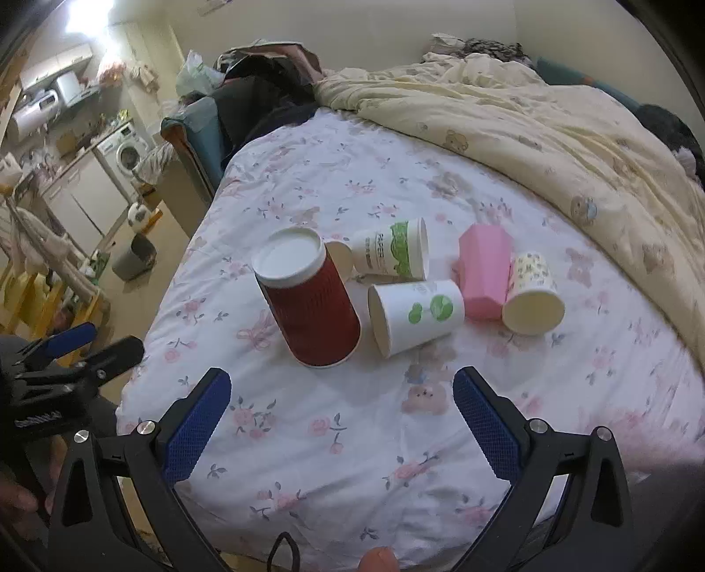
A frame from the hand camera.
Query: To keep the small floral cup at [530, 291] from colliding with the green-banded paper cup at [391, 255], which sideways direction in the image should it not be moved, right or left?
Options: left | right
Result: left
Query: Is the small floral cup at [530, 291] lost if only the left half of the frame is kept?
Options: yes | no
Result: yes
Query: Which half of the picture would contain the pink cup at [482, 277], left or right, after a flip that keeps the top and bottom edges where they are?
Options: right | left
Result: left
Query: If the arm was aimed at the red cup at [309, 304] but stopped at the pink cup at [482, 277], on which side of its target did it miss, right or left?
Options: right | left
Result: right
